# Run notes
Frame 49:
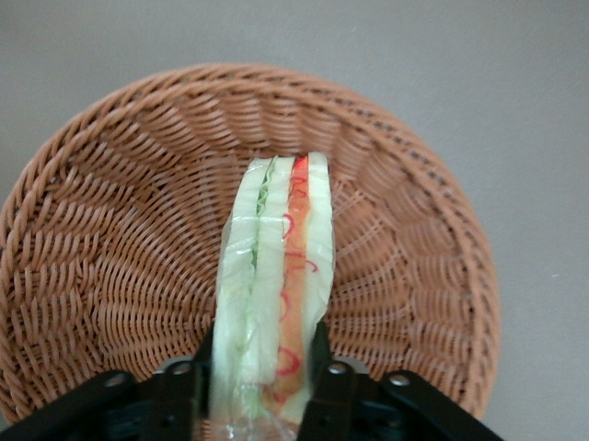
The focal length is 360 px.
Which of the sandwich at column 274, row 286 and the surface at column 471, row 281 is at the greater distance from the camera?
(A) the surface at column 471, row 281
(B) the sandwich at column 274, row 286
A
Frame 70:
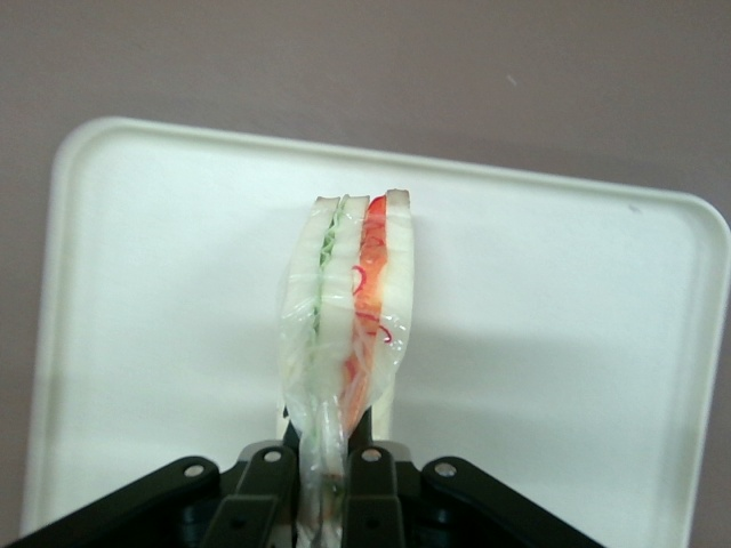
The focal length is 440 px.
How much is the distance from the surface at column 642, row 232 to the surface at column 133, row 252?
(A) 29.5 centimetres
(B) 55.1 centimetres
A
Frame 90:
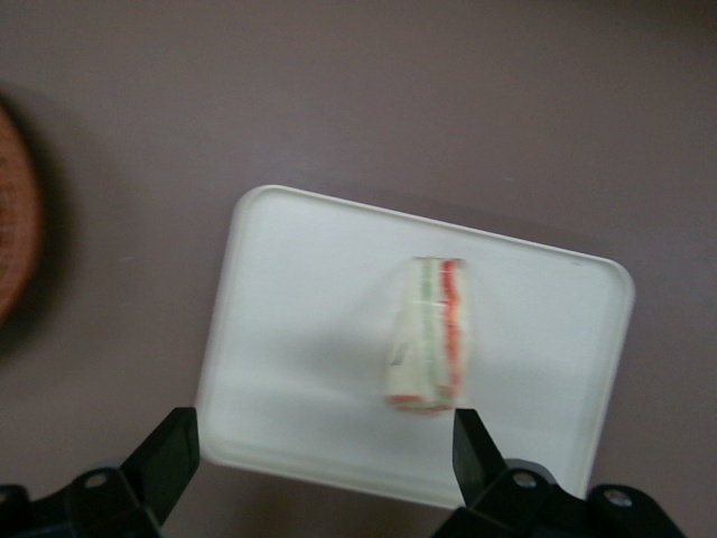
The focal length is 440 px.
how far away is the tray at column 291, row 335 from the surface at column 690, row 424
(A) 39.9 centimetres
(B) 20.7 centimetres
A
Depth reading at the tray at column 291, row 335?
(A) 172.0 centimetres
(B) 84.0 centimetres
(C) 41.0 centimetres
C
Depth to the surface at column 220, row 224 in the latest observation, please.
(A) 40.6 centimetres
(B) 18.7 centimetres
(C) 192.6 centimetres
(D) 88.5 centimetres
A
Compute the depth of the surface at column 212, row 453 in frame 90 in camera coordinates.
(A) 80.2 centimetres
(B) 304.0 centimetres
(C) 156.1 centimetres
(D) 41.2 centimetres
D
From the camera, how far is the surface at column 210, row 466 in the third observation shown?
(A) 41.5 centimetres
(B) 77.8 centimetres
A
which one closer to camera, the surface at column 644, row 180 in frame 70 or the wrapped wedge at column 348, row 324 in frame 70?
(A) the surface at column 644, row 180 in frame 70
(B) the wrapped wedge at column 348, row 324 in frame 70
B
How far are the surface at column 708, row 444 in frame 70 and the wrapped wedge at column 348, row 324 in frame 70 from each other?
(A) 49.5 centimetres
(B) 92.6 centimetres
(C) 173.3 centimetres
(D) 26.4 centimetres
D
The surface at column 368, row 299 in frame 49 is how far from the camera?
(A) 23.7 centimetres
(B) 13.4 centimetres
A
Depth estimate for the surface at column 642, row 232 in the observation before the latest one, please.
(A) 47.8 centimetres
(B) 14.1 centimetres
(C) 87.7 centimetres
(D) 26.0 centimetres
D
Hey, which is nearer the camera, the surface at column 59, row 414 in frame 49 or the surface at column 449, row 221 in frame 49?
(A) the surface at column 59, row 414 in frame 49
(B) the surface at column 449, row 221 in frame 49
A
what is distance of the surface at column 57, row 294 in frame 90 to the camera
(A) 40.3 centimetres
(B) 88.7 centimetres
A
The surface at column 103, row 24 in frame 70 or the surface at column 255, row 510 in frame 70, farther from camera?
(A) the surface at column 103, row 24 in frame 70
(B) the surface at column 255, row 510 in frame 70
A
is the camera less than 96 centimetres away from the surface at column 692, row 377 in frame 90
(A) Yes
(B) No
A
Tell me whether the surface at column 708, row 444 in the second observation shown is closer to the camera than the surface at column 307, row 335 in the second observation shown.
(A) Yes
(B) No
B
